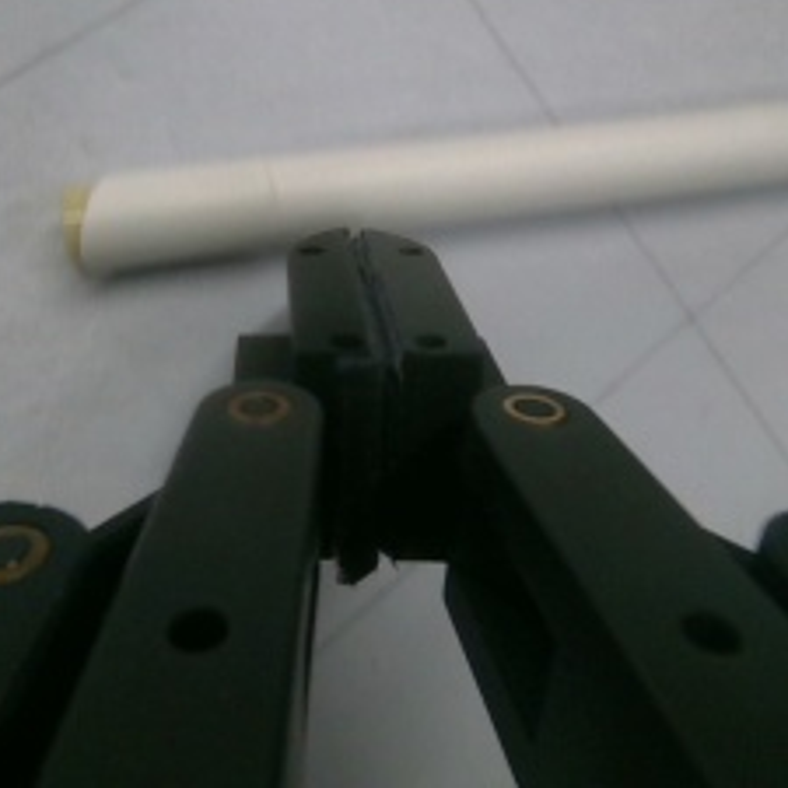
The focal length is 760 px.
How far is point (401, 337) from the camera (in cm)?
8.2
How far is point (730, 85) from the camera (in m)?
0.132
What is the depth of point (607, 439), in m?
0.075
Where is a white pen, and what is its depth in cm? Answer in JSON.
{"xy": [506, 173], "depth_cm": 12.1}
